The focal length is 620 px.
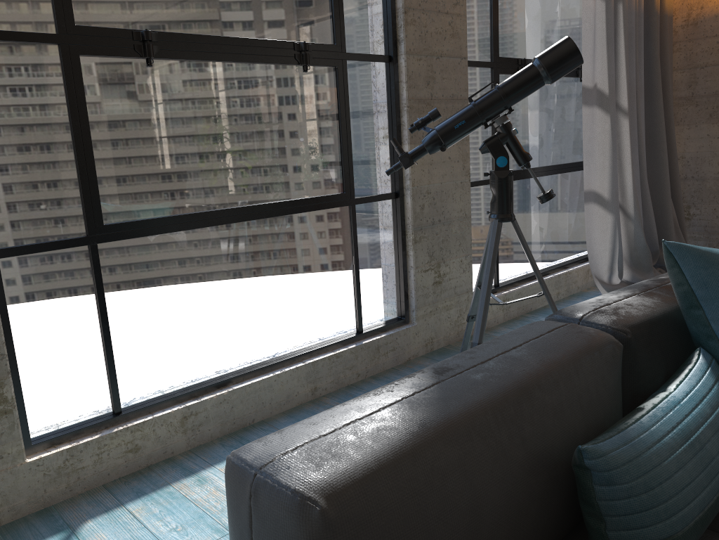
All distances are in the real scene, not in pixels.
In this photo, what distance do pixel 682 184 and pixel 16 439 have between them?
4647mm

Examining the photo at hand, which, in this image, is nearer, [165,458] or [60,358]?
[60,358]

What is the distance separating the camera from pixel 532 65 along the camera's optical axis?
90.1 inches

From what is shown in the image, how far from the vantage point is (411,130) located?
249cm

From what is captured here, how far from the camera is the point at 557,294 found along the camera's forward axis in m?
3.98

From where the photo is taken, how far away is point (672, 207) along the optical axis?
4286 mm

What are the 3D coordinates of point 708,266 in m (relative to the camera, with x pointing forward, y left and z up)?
(1.26, -0.71, 0.01)

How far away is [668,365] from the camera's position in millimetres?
1316

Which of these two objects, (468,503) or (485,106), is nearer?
(468,503)

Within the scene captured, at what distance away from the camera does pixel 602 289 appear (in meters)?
3.97

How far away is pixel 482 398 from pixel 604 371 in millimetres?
325

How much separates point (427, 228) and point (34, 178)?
1.77 metres

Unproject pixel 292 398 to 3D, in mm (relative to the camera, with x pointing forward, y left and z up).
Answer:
(2603, 280, -536)

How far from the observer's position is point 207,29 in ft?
7.35

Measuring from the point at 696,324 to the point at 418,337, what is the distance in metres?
1.87

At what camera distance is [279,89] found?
247 cm

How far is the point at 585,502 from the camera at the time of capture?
97 centimetres

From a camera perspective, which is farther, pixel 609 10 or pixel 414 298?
pixel 609 10

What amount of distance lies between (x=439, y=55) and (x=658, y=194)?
2.10 metres

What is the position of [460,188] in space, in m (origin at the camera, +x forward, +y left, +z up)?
(3.20, -0.52, 0.42)

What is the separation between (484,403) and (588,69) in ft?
10.8

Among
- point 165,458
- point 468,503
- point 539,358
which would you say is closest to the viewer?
point 468,503

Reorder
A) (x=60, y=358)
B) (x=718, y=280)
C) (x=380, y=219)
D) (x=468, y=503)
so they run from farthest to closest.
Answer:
(x=380, y=219)
(x=60, y=358)
(x=718, y=280)
(x=468, y=503)
